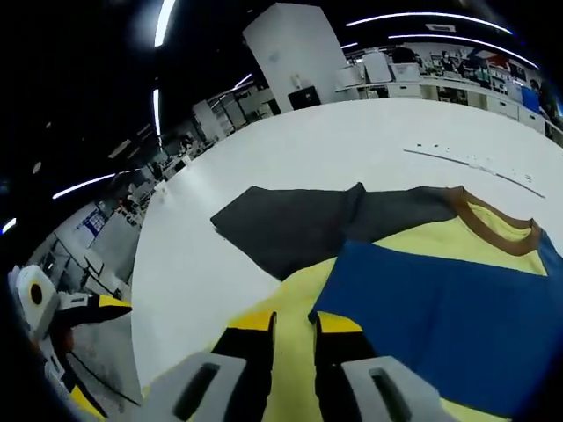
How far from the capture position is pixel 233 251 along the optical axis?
23.7 centimetres

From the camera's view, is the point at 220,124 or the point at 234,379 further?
the point at 220,124

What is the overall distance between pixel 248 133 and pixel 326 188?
1.027m

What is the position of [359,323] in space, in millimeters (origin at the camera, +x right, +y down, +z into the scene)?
(48, 68, 112)

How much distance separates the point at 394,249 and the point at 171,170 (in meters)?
5.040

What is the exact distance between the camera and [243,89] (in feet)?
14.563

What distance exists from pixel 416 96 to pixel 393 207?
2.030 m

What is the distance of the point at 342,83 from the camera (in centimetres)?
174.6

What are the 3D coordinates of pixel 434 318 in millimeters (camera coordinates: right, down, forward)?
(99, 64, 88)

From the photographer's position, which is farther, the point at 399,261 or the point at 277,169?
the point at 277,169

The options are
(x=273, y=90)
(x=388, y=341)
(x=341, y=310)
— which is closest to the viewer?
(x=388, y=341)

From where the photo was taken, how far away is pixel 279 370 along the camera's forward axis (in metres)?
0.108

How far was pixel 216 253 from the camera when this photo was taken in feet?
0.817

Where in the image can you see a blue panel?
[457,308]

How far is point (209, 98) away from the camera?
4361 millimetres

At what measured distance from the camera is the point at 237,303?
0.568 feet

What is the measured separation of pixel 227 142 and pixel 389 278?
1.292m

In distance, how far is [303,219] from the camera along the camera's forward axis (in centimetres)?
22.5
